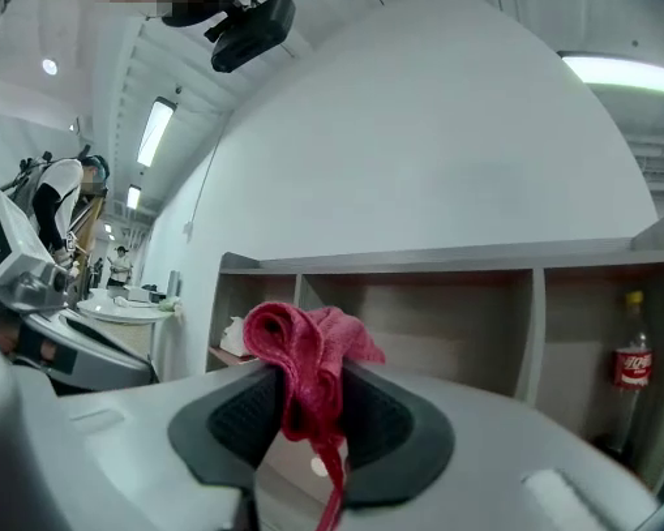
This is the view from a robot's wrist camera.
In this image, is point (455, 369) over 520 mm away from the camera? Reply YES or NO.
NO
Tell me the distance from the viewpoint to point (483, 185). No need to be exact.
roughly 303 mm
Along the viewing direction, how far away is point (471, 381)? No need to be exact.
roughly 254 mm
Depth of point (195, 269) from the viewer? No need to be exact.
roughly 973 mm
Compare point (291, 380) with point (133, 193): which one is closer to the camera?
point (291, 380)
